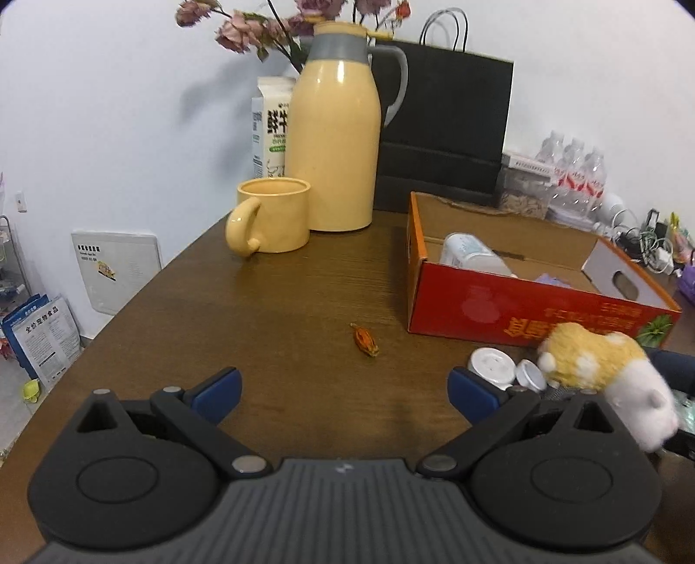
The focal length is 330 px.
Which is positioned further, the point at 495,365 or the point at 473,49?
the point at 473,49

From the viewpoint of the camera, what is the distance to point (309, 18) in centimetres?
35.1

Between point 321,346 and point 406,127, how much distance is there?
44.0cm

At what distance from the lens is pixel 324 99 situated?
1.223 ft

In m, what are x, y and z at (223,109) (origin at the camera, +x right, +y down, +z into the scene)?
(-0.275, -0.409, 0.616)

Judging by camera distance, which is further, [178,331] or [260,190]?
[260,190]

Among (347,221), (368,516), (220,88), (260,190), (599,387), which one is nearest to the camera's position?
(368,516)

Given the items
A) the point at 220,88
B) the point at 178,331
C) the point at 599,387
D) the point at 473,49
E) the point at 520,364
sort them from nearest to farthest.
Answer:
1. the point at 599,387
2. the point at 520,364
3. the point at 178,331
4. the point at 473,49
5. the point at 220,88

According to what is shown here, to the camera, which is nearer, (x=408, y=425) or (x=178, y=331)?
(x=408, y=425)

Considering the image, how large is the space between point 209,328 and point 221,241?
0.186m

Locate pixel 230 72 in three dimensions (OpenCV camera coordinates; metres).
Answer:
(-0.254, -0.483, 0.570)

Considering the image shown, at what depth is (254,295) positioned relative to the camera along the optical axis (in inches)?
12.39

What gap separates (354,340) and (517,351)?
0.149 m

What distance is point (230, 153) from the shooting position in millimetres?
668

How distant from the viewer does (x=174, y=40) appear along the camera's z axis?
0.522 metres

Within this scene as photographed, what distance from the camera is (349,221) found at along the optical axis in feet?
1.514

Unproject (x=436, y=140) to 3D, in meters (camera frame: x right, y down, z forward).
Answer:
(0.161, -0.265, 0.520)

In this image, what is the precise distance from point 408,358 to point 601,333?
0.660ft

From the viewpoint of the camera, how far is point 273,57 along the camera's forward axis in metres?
0.551

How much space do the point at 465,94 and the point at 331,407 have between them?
0.540m

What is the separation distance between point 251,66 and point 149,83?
0.953ft

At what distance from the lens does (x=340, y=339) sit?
0.270m

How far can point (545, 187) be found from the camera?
50.3cm
